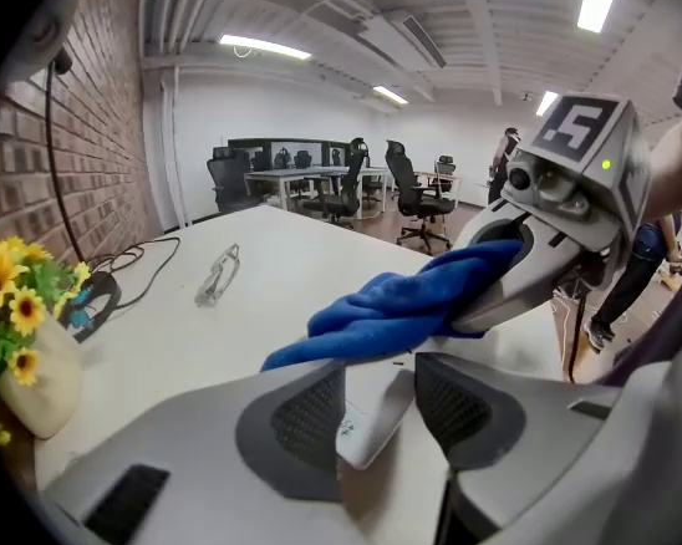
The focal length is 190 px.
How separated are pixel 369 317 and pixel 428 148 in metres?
5.289

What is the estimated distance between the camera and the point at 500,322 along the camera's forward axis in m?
0.095

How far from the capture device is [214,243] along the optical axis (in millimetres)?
381

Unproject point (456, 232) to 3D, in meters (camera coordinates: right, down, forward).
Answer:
(1.701, -0.607, 2.421)

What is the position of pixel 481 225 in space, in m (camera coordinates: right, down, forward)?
(0.117, -0.040, 0.128)

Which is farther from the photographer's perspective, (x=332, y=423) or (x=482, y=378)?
(x=332, y=423)

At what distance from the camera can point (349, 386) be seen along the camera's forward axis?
13.4 cm

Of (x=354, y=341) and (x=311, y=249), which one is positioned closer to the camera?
(x=354, y=341)

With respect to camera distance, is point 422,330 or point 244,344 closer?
point 422,330

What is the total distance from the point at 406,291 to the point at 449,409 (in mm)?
72

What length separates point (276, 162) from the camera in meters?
3.628

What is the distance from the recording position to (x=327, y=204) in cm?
194.3

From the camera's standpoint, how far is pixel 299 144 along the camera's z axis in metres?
3.710

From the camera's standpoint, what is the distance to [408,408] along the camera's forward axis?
4.48 inches

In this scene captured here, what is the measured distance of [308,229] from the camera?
423 mm

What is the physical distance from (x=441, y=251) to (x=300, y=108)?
4046 millimetres

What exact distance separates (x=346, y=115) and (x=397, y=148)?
329.4 centimetres

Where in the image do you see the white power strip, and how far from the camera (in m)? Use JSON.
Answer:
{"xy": [366, 414], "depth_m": 0.114}
